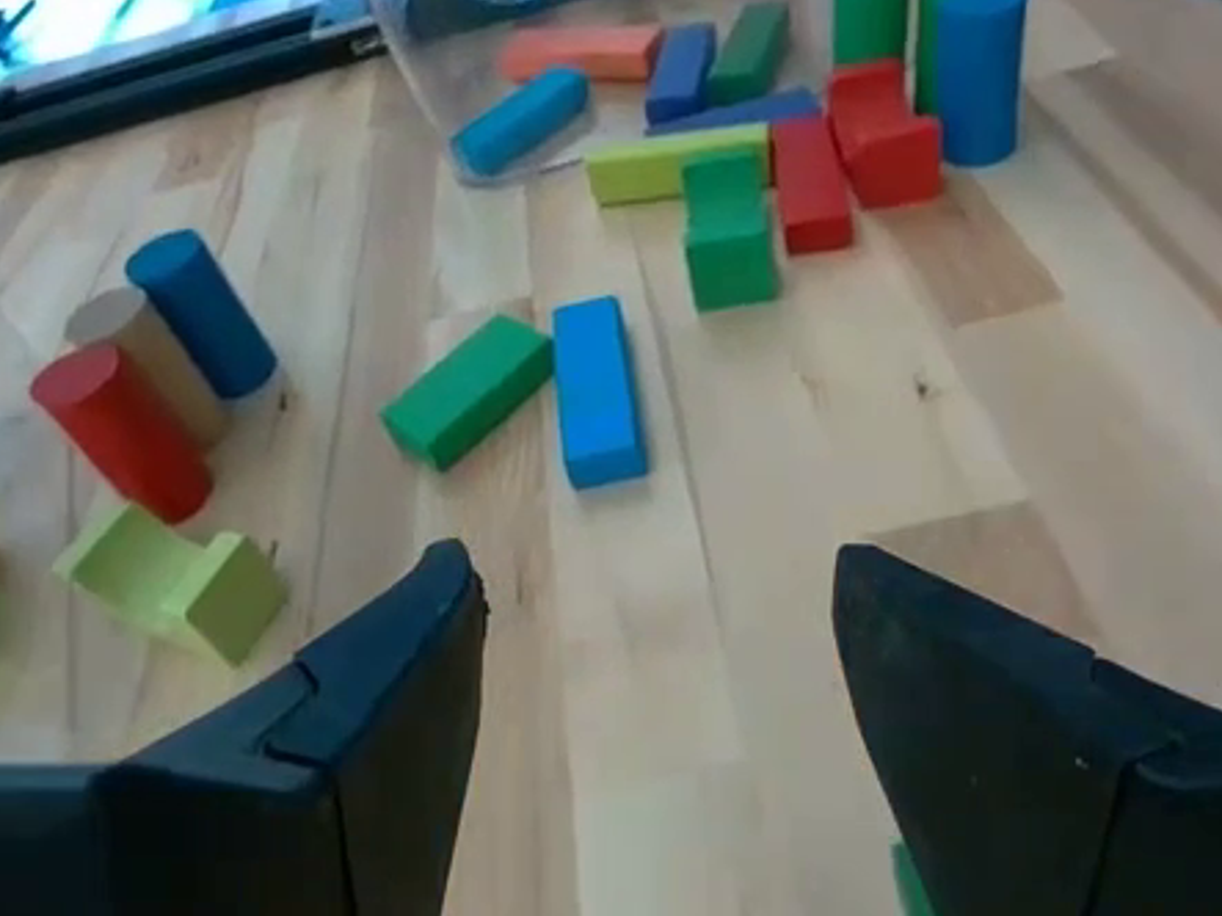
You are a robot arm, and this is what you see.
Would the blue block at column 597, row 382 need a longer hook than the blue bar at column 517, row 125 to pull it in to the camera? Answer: no
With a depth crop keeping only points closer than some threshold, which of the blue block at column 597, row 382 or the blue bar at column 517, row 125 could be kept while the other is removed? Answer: the blue block
